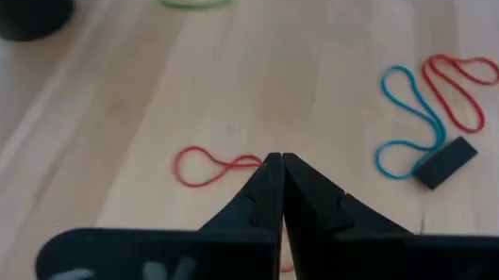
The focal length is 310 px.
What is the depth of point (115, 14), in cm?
30.7
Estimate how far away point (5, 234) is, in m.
0.213
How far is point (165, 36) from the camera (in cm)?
30.0
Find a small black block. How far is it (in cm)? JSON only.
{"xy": [436, 170], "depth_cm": 24.6}
